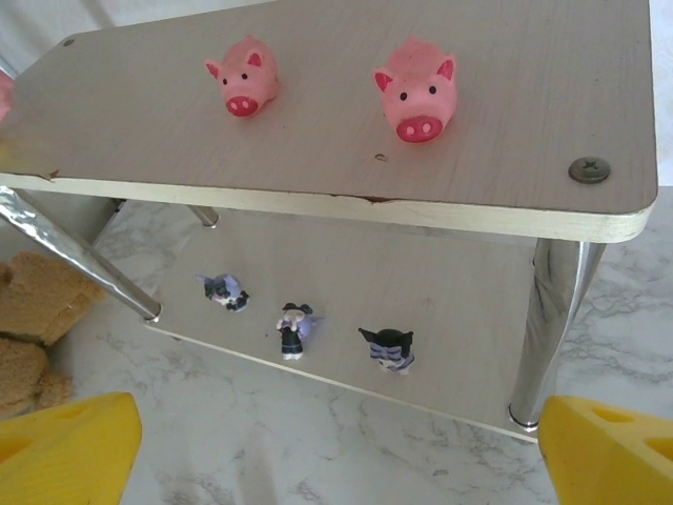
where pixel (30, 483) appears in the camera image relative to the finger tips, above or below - below
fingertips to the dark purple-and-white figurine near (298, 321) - 35.2 centimetres
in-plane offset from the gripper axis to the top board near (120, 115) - left by 15.0 centimetres and up by 4.2 centimetres
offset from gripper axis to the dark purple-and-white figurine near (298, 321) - left by 4.4 centimetres and down by 17.5 centimetres
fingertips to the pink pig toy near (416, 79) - 12.7 centimetres
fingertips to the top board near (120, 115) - 27.2 centimetres
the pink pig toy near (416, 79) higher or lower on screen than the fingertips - higher
